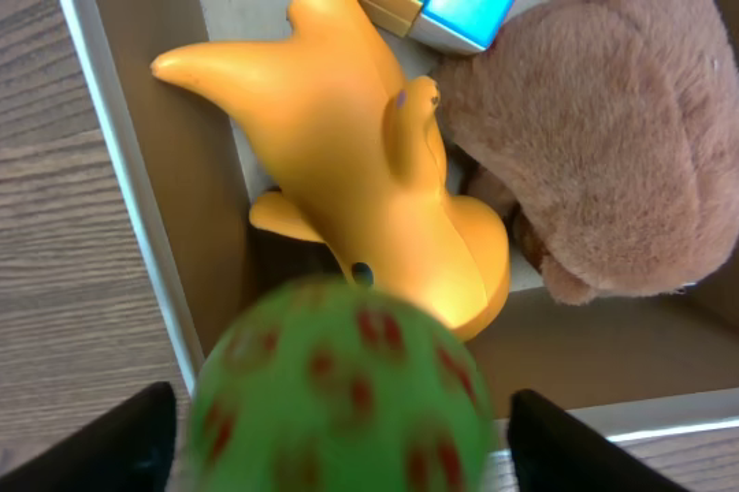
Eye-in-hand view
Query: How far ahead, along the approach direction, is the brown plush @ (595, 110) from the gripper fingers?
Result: 5.5cm
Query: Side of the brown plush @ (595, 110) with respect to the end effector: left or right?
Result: right
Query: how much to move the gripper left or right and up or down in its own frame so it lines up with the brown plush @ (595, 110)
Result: right by 6.9cm and up by 5.3cm
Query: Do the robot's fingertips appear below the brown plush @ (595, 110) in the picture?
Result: yes
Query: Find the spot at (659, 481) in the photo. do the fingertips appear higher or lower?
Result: higher
